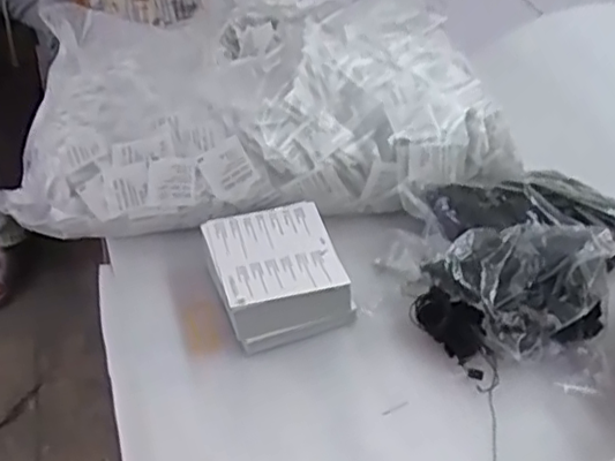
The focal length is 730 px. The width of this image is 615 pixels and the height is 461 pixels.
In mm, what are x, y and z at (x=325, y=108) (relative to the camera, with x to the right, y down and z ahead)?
(16, -106, 635)

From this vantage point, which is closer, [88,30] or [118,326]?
[118,326]

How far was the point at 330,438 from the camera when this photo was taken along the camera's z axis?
1.616ft

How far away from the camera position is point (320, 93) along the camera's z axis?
2.154ft

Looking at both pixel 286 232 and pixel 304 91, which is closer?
pixel 286 232

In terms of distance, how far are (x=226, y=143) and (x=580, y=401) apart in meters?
0.33

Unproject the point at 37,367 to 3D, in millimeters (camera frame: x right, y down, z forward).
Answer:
(-641, 325, 1707)

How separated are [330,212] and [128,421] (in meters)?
0.25

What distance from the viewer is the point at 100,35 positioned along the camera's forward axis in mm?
801

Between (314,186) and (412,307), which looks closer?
(412,307)

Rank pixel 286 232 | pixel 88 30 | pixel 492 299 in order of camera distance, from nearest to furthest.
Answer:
pixel 492 299 → pixel 286 232 → pixel 88 30

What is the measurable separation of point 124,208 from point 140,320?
0.327ft

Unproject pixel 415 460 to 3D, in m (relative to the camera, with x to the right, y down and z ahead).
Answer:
(0.071, 0.150, 0.481)

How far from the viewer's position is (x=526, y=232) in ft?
1.75

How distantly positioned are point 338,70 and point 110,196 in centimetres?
24.0

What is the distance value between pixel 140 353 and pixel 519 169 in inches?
14.04

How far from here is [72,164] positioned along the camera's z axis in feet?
2.01

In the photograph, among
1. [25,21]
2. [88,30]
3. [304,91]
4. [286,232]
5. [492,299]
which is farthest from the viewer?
[25,21]

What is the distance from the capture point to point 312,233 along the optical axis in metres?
0.58

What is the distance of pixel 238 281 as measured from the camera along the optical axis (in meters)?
0.53

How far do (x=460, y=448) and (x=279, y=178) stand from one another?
25.4cm

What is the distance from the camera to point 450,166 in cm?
62.9

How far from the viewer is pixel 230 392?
1.709 feet
